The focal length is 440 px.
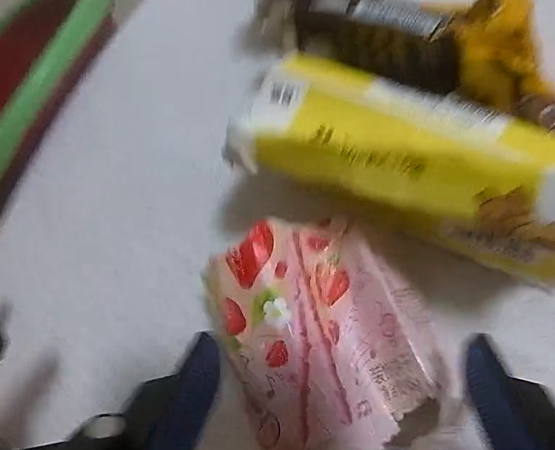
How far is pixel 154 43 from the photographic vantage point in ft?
0.885

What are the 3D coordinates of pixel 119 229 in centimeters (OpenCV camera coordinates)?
(-8.3, 0.2, 21.9)

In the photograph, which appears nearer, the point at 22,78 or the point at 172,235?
the point at 172,235

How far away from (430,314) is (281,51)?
5.99 inches

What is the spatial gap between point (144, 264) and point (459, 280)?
141 millimetres

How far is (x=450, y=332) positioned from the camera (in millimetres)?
140

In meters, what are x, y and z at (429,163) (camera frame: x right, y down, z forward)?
(0.037, -0.015, 0.102)

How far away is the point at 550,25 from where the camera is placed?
0.534 feet

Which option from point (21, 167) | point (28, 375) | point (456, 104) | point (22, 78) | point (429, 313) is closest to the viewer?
point (456, 104)

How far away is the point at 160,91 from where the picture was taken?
0.805 feet

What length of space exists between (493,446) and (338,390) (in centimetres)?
5.0

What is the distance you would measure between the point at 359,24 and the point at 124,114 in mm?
162

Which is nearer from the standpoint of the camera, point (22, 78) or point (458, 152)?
point (458, 152)

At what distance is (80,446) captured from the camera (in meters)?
0.070

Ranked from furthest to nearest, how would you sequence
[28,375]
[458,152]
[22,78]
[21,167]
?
1. [22,78]
2. [21,167]
3. [28,375]
4. [458,152]

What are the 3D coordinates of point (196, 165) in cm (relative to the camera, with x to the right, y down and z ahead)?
(-4.0, -2.9, 21.2)

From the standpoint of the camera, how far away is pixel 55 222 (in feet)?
0.807

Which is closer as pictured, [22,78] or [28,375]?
[28,375]

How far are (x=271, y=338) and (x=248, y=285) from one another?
0.72 inches

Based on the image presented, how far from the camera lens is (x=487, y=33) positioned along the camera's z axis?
0.445 ft

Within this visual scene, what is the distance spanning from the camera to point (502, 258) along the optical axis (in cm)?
13.0

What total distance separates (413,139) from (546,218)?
38 millimetres

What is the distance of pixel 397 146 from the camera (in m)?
0.107
